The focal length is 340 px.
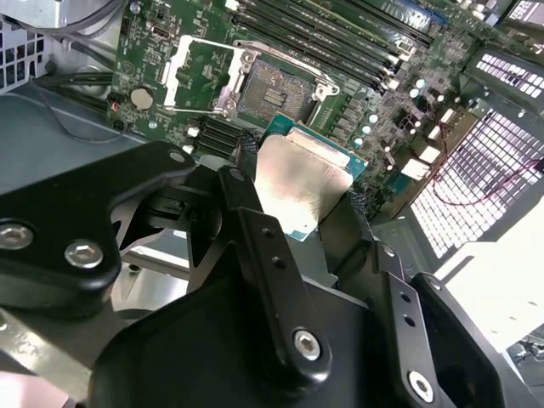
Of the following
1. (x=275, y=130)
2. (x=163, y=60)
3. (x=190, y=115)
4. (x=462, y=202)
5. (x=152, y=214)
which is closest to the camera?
(x=152, y=214)

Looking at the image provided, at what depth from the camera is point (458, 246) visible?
26.1 cm

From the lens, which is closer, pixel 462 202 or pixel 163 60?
pixel 462 202

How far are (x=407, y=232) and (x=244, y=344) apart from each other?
28.5cm

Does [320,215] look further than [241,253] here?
Yes

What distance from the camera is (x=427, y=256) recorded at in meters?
0.29

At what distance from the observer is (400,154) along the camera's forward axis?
337 mm

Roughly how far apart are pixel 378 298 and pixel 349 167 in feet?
0.25

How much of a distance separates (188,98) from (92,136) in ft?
0.31

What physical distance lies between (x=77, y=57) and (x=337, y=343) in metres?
0.35

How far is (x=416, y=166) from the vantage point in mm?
319

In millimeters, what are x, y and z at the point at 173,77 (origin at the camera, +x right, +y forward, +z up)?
(-75, 260, 96)

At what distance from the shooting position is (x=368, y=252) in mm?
118

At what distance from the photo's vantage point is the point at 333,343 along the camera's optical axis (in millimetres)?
73

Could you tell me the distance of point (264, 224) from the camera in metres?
0.09

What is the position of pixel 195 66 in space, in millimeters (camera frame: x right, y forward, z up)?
(-67, 299, 121)

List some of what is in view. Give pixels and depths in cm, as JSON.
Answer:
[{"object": "cpu cover", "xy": [175, 72], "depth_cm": 25.9}]

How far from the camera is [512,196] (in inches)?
9.01
